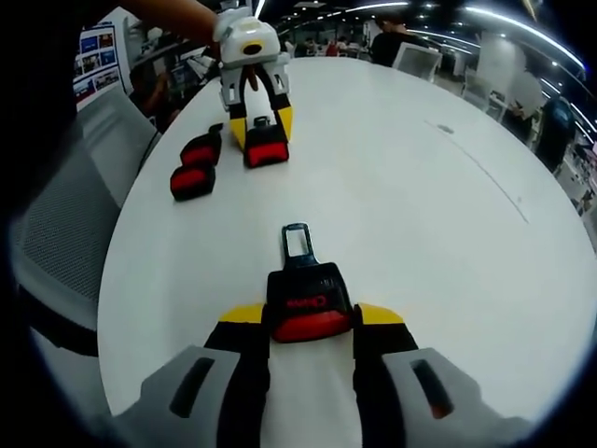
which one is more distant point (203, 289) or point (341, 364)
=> Point (203, 289), it's more distant.
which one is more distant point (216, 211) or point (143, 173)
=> Point (143, 173), it's more distant.
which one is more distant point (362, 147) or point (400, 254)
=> Point (362, 147), it's more distant.
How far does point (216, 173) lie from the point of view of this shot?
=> 23.2 centimeters.
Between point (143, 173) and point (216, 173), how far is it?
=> It comes to 18.8 centimeters.
